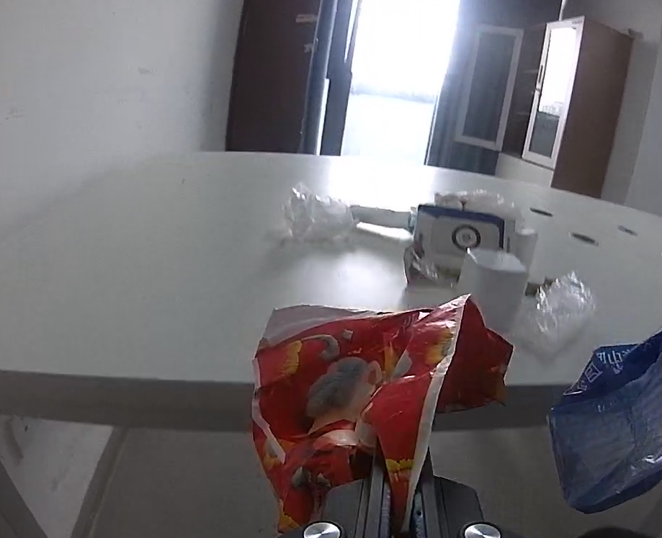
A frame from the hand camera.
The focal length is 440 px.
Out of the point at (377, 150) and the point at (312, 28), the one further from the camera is the point at (377, 150).
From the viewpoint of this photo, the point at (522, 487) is 1.09m away.
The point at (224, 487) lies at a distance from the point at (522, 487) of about 0.86m.
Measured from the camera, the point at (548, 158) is 2.74m away.
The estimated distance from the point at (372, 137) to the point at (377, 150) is 0.13m.
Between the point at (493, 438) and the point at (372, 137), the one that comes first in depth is the point at (493, 438).
